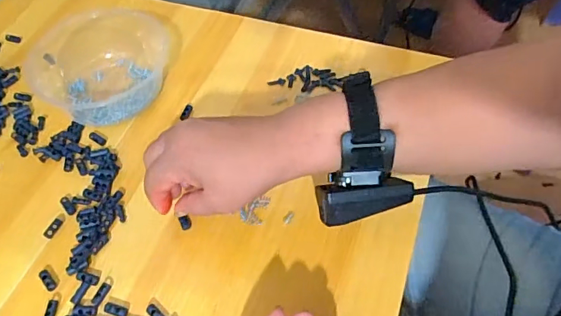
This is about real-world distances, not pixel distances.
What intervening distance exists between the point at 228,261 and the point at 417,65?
0.295 meters

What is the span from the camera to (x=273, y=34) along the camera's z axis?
535 mm

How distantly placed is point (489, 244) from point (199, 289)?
0.284m

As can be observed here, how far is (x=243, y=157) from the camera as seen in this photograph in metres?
0.316

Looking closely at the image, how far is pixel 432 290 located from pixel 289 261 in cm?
17.8

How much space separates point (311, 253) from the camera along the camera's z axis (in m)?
0.380

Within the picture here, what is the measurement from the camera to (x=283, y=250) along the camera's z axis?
0.382 m

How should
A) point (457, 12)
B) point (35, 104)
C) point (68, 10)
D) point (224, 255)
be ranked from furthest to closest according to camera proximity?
point (457, 12) > point (68, 10) > point (35, 104) > point (224, 255)

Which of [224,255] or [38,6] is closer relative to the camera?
[224,255]

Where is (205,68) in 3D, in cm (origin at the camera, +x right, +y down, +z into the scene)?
(-8.6, -10.2, 51.3)

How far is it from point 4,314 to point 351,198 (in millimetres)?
286

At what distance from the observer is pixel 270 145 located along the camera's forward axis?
12.40 inches

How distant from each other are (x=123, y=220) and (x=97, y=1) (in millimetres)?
320

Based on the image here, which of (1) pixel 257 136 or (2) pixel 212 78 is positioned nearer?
(1) pixel 257 136

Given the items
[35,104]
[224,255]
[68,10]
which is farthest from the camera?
[68,10]

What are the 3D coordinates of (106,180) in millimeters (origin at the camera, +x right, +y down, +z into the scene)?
(-162, 21, 413)

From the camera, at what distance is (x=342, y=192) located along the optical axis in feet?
1.125

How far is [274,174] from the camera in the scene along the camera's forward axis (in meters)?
0.322

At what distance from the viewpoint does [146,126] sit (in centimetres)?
45.8

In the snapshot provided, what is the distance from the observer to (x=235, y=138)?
31.8 cm

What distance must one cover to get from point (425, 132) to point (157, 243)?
0.235 m

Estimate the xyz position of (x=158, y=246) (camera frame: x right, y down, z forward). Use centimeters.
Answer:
(-10.5, 7.6, 38.7)

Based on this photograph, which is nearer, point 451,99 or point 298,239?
point 451,99
